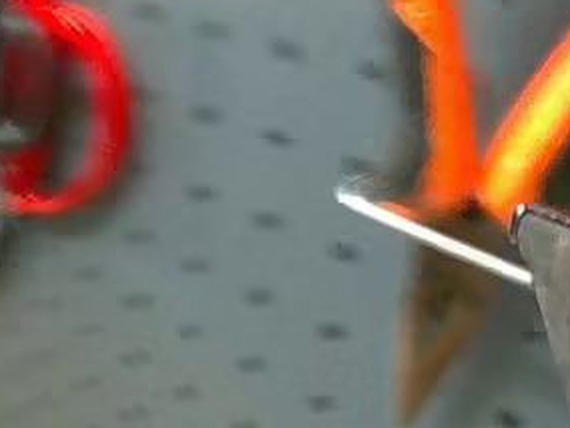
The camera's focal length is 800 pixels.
<question>how far away is the point at <163, 224> from the camera in this shot
Report lengths in cm. Roughly is fine.</question>
<answer>24</answer>
<question>Estimate the camera's range to the point at <450, 17>. Report lengths in cm. Roughly is fine.</question>
<answer>14</answer>
<question>What's the camera depth reading for the point at <81, 63>? Report lengths in cm. Roughly is fine.</question>
<answer>24</answer>
<question>What's the depth to the point at <251, 171>? Report lengths in cm. Roughly is fine.</question>
<answer>22</answer>
<question>Is the point at <203, 91> less than 17 cm out from the lens?</question>
<answer>no</answer>
<question>Measure the straight-line distance from the point at <203, 91> to the point at <81, 63>. Report lengths in cm. Roughly is fine.</question>
<answer>5</answer>
<question>Tell me the distance from the viewpoint to the point at <93, 13>. Report lengths in cm. Roughly is fine.</question>
<answer>23</answer>
